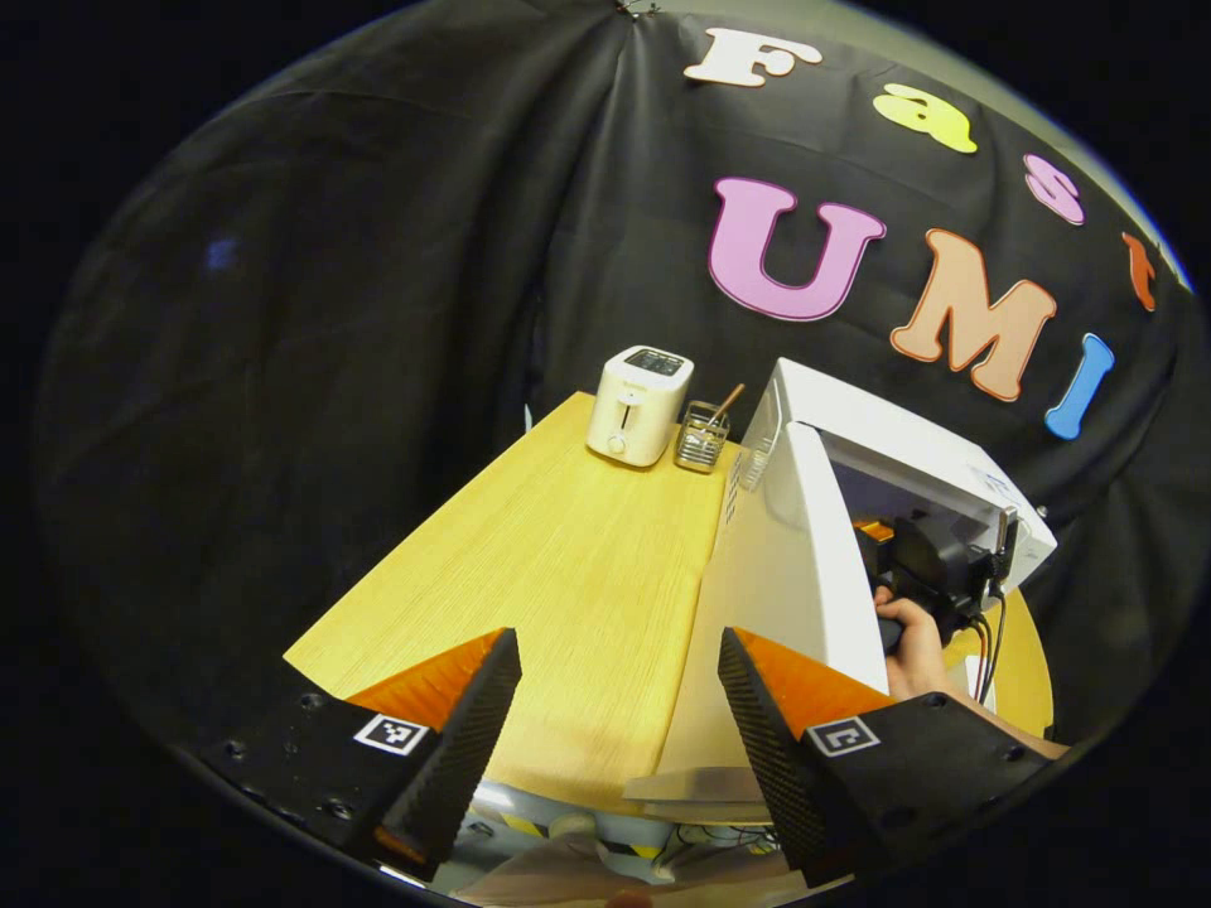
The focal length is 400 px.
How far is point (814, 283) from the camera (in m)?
0.605
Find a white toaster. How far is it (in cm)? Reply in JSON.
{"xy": [643, 382], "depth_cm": 56.1}
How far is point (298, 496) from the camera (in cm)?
40.3
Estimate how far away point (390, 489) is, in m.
0.573
